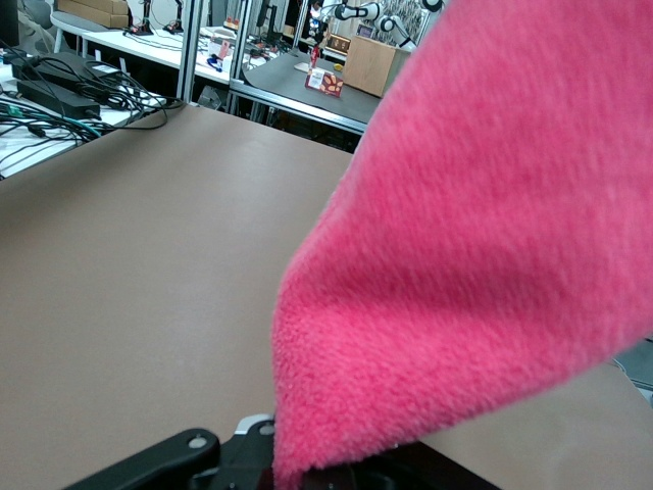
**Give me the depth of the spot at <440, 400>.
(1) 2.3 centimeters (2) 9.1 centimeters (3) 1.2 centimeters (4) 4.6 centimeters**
2

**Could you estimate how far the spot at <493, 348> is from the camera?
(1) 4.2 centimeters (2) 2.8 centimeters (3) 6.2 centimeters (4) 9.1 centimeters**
4

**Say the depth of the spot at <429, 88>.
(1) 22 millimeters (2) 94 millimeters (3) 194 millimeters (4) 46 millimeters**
2

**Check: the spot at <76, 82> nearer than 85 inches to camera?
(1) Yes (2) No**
1

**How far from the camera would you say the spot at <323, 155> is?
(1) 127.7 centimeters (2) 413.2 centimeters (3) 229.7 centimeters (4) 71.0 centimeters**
1

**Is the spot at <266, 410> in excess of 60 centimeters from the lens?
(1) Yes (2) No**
2

